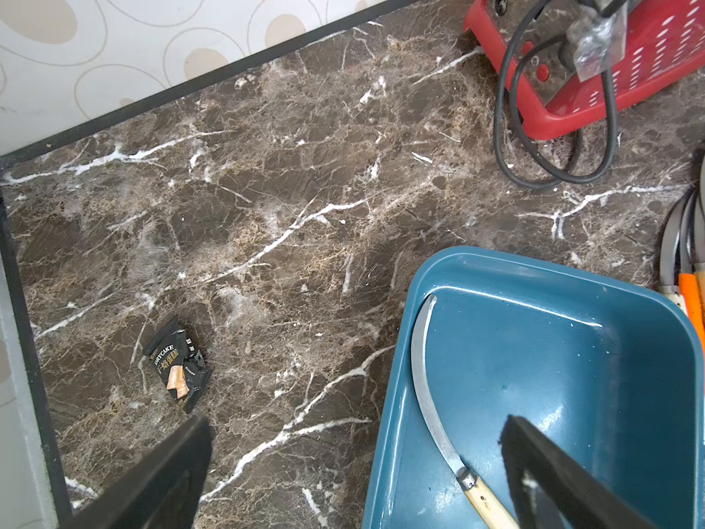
Prompt: Is the point at x=105, y=54 further away from the camera than the point at x=693, y=422?
Response: yes

Prompt: How far is the point at x=382, y=96 from where the picture was taken? A rough figure will do.
Response: roughly 36 centimetres

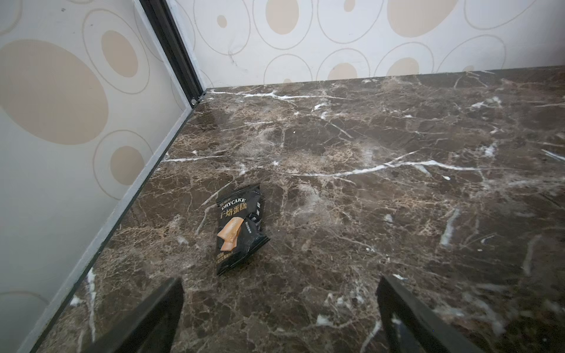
Prompt: Is the point at x=126, y=226 further away from the camera than the point at x=376, y=47?
Response: no

Prompt: How far is the point at x=335, y=36 from where the picture was taken? A rough figure will do.
Response: roughly 36 centimetres

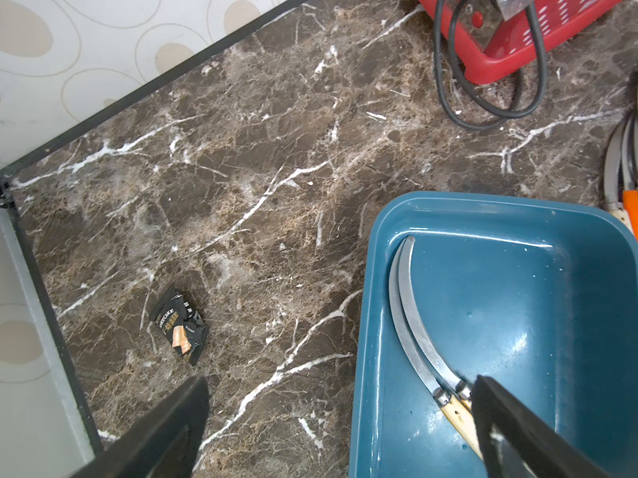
Prompt: Is the point at x=533, y=383 further away from the camera than the point at x=306, y=98?
Response: no

Prompt: How far is the point at x=633, y=59 from where the picture was taken? A rough figure will do.
Response: roughly 30 centimetres

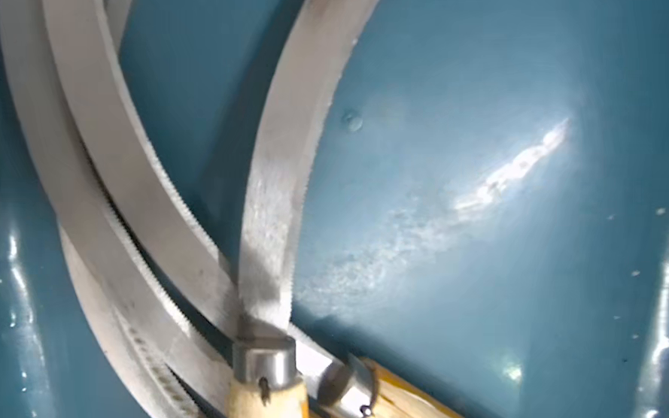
Prompt: Is the point at x=468, y=287 further away from the camera than the point at x=414, y=42?
Response: yes

Prompt: How far is the point at x=227, y=56 from where the picture was taken? A rough figure will do.
Response: roughly 13 centimetres

